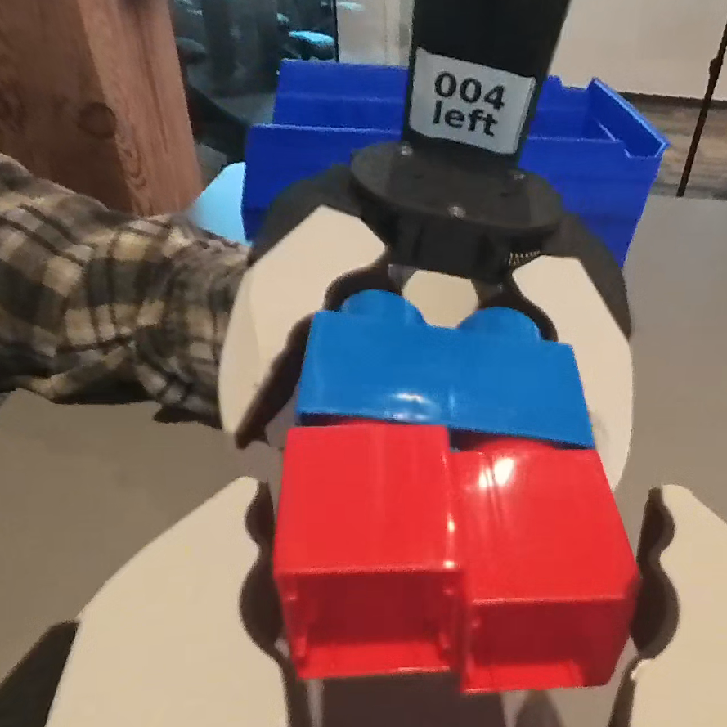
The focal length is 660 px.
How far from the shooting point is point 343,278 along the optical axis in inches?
7.76

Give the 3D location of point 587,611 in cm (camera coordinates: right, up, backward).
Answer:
(3.8, -4.2, -10.2)

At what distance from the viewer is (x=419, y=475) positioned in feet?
0.392

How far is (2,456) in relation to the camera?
1.178ft

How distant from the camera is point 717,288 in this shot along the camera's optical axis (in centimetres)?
52.9

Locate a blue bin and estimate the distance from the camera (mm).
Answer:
[592, 154], 478 mm

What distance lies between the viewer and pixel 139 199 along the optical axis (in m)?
0.839

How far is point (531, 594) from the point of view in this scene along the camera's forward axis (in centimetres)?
10.1

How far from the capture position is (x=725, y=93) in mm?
4781

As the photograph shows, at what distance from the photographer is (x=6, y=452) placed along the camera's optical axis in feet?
1.191
